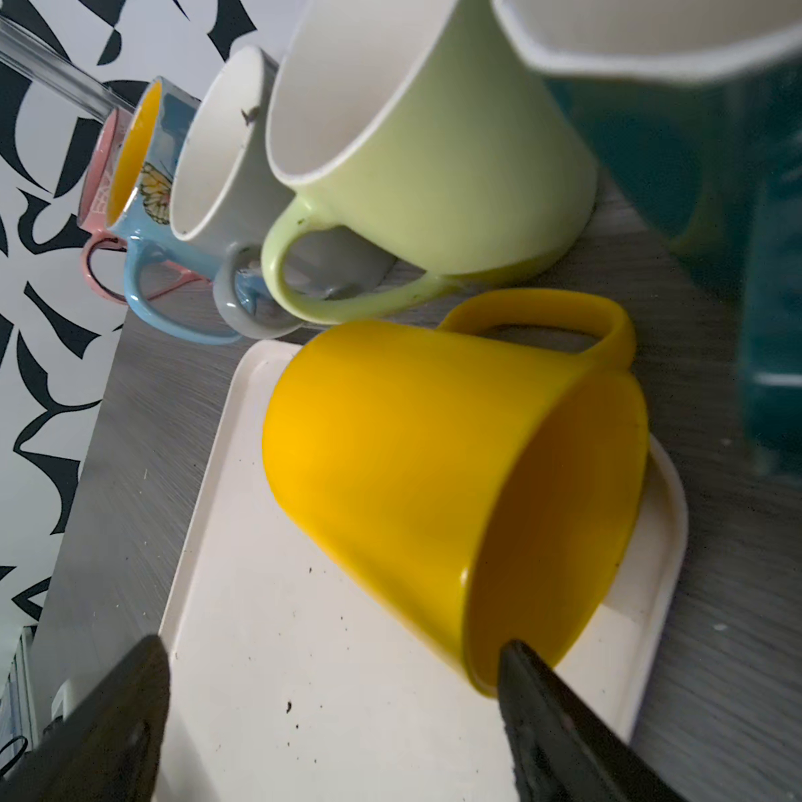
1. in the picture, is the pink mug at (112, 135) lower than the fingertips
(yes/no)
No
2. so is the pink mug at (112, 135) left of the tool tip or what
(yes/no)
Yes
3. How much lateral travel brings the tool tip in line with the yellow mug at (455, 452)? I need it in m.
0.025 m right
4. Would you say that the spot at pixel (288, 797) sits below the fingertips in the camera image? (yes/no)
Yes
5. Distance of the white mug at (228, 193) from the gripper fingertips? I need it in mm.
156 mm
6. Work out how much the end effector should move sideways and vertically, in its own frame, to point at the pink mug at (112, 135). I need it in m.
0.157 m left, then 0.105 m up
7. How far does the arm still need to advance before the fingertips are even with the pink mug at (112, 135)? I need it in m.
0.290 m
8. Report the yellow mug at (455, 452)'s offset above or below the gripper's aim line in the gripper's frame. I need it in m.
0.035 m up
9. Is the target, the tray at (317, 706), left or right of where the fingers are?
Left
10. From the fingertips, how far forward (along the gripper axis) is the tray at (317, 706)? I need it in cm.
7.0 cm
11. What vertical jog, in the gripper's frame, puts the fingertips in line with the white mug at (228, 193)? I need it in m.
0.078 m up
